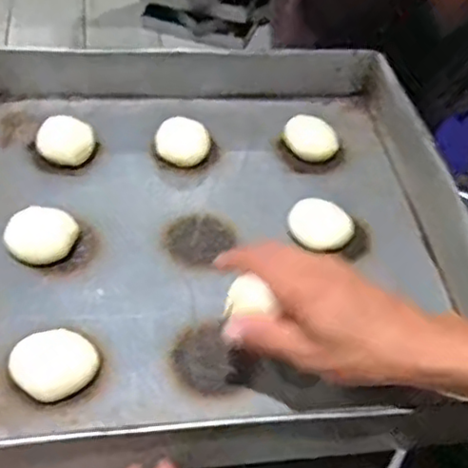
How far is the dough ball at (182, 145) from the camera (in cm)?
67.3
